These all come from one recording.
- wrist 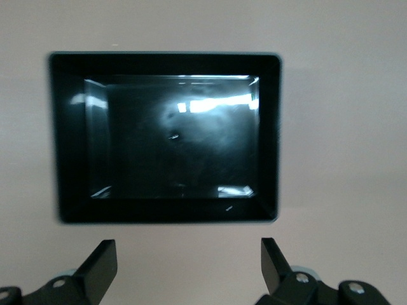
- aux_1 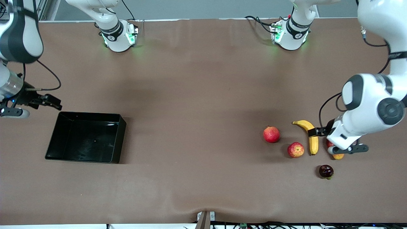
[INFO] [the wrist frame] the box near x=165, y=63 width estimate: 13.3 in
